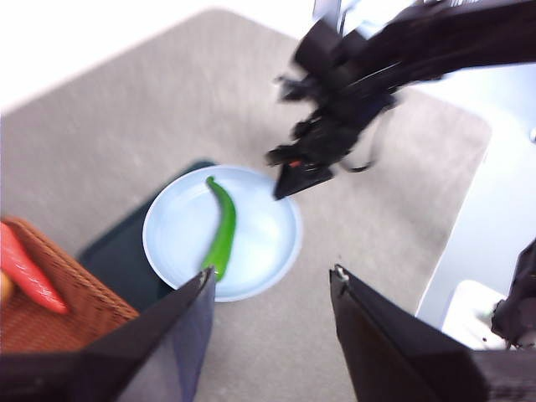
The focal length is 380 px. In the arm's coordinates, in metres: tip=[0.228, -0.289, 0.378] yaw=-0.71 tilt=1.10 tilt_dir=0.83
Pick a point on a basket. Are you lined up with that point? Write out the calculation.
Basket: at (75, 293)
Spot straight below the gripper: below the image
Error right in the image ≈ -0.216 m
Error up in the image ≈ 0.158 m
Image right, in the arm's axes = (cos(yaw), sin(yaw)) = (cos(-0.71), sin(-0.71)) = (0.758, -0.652)
Image up, in the arm's axes = (-sin(yaw), cos(yaw)) = (0.652, 0.758)
Move = error right × image right + error up × image up = -0.216 × (0.758, -0.652) + 0.158 × (0.652, 0.758) = (-0.061, 0.261) m
Target = tip + move = (0.228, -0.289) + (-0.061, 0.261) = (0.167, -0.028) m
Length of the move = √((-0.061)² + 0.261²) = 0.268 m
Lined up (within 0.02 m)? 0.268 ≥ 0.02, so no
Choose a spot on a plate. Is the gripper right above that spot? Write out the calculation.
Plate: at (268, 243)
Spot straight below the gripper: below the image
Error right in the image ≈ 0.013 m
Error up in the image ≈ 0.270 m
Image right, in the arm's axes = (cos(yaw), sin(yaw)) = (cos(-0.71), sin(-0.71)) = (0.758, -0.652)
Image up, in the arm's axes = (-sin(yaw), cos(yaw)) = (0.652, 0.758)
Move = error right × image right + error up × image up = 0.013 × (0.758, -0.652) + 0.270 × (0.652, 0.758) = (0.186, 0.196) m
Target = tip + move = (0.228, -0.289) + (0.186, 0.196) = (0.414, -0.093) m
Length of the move = √(0.186² + 0.196²) = 0.270 m
Lined up (within 0.02 m)? 0.270 ≥ 0.02, so no
